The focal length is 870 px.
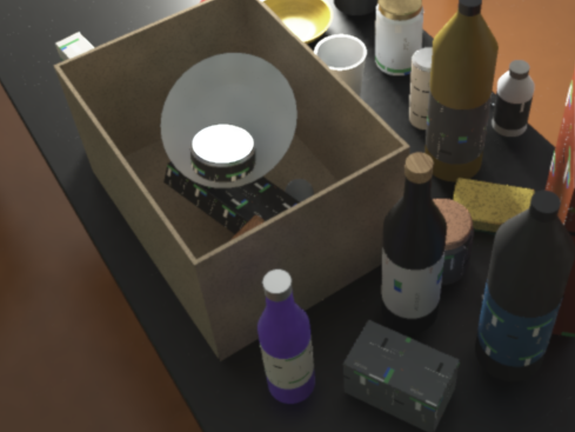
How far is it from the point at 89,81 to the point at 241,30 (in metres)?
0.246

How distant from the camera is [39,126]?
4.701ft

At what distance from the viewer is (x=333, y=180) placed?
1315mm

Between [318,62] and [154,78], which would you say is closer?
[318,62]

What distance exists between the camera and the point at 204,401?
3.657 feet

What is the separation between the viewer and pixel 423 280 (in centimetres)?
105.0

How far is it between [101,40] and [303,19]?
36.1 cm

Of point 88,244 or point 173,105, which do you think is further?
point 88,244

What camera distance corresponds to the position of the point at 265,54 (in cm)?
132.7

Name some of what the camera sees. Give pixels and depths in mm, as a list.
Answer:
- bottle (525,290): 933 mm
- plate (229,102): 1200 mm

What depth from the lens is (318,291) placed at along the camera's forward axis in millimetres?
1169

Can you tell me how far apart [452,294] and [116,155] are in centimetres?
48.0

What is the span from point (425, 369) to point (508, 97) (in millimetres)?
470

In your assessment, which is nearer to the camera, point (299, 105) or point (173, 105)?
point (173, 105)

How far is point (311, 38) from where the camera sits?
57.85 inches

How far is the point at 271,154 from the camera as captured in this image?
1.163 m

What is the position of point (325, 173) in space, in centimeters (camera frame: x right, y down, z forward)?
(5.7, -6.5, 132.4)

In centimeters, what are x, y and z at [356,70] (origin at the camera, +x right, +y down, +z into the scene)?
(10.6, -22.3, 131.9)
